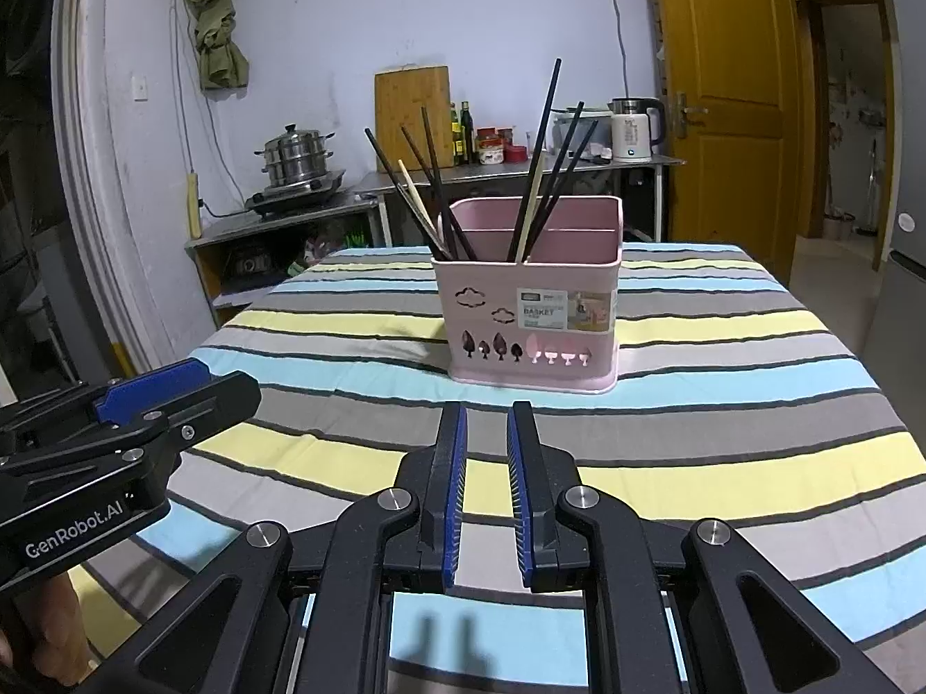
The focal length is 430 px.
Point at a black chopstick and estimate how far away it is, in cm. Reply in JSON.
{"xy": [511, 260], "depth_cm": 32.6}
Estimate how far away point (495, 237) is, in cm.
35.3
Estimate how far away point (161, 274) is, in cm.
111.7
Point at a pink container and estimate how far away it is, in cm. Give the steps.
Location: (534, 323)
Endpoints: (438, 288), (616, 295)
Apparent span = √((616 − 438)² + (295 − 288)²) = 178 px
Actual span ≈ 13.8 cm
Depth = focal length × actual span / apparent span = 430 × 13.8 / 178 = 33.3 cm
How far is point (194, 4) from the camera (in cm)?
111.7
